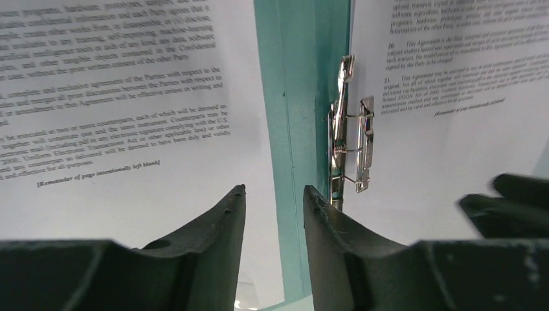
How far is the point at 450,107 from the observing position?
0.683 ft

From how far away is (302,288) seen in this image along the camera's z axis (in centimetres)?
27.0

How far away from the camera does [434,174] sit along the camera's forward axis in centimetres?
24.0

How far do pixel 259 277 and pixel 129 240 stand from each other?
0.373ft

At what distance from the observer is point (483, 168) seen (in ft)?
0.834

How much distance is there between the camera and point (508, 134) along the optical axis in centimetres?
24.1

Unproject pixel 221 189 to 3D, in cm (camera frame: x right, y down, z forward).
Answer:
(-3.8, 2.3, 19.2)

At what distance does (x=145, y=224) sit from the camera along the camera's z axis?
19.1cm

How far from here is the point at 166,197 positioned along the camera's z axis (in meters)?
0.185

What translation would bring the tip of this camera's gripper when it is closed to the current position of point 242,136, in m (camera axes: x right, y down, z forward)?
(-0.020, -0.031, 0.028)

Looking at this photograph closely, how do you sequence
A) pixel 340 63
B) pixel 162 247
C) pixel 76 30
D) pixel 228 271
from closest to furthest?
pixel 162 247, pixel 228 271, pixel 76 30, pixel 340 63

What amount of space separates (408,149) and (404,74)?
6.2cm

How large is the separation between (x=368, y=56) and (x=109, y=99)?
15.2cm

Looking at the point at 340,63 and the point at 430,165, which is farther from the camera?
the point at 430,165

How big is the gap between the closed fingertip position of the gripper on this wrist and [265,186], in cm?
5.2

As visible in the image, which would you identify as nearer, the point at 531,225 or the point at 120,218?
the point at 531,225

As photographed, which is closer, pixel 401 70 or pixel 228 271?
pixel 228 271

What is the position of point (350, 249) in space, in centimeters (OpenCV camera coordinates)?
(1.7, 2.2, 6.5)

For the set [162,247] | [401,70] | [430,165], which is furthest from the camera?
[430,165]

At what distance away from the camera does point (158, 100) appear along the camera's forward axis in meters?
0.154

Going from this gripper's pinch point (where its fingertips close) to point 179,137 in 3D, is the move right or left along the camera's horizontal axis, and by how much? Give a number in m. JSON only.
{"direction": "left", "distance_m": 0.057}

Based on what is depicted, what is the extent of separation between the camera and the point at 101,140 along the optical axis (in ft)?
0.515

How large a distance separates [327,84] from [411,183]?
0.123 m

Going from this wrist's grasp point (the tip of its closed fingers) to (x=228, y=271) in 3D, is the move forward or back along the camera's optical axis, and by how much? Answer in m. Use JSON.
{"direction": "back", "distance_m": 0.057}

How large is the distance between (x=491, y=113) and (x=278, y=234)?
0.198m

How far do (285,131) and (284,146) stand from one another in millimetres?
11

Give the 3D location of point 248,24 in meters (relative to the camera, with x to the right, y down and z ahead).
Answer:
(-0.015, -0.070, 0.148)
